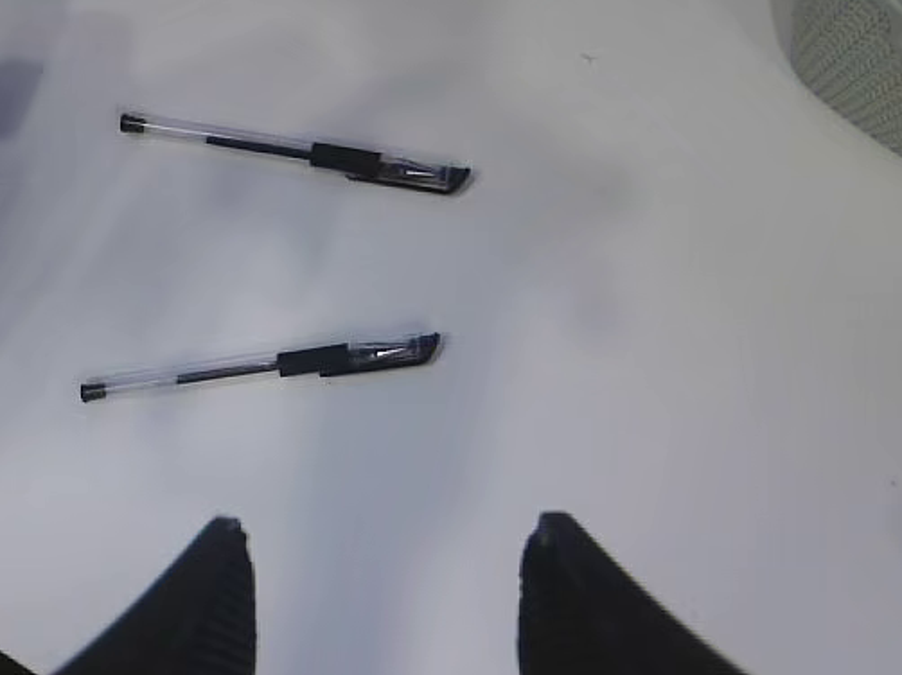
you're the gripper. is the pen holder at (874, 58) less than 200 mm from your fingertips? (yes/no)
no

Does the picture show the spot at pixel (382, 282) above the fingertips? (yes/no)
yes

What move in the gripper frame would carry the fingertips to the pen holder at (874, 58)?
right by 180 mm / up by 38 mm / forward by 229 mm

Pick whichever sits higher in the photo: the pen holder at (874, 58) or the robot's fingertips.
the pen holder at (874, 58)

